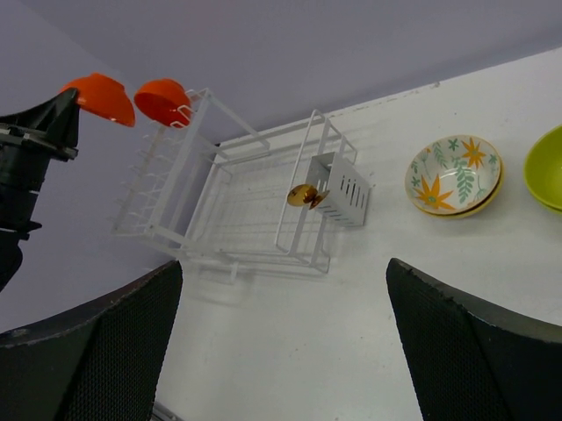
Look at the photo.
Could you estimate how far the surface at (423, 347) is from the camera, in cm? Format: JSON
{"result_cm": 10.9}
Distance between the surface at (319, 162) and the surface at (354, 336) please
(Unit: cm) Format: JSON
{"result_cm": 28.2}
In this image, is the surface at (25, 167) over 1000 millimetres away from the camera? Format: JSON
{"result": false}
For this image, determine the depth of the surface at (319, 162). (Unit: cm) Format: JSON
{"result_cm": 58.1}
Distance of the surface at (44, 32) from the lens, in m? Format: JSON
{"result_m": 0.775}
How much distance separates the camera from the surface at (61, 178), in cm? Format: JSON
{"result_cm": 78.9}
